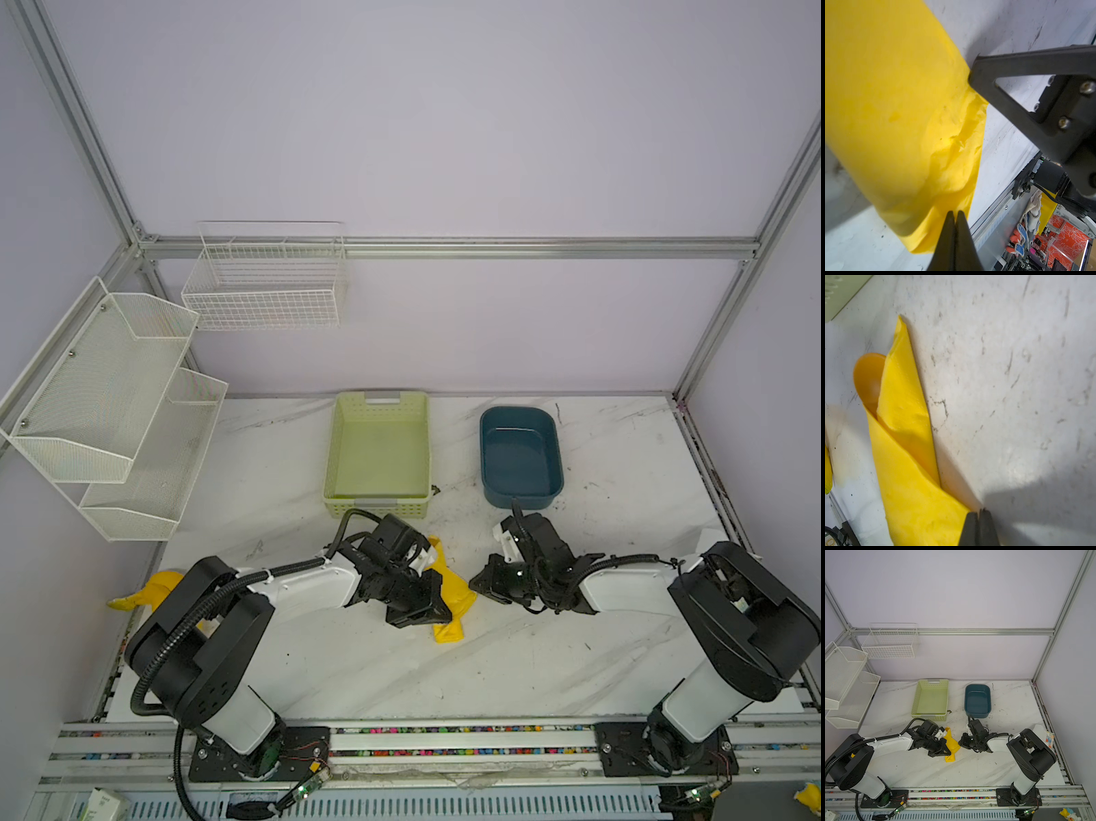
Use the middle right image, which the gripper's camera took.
Operator: you're the gripper. is the napkin @ column 911, row 484 less than 90 mm from your fingertips? Format: JSON
Robot: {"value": true}
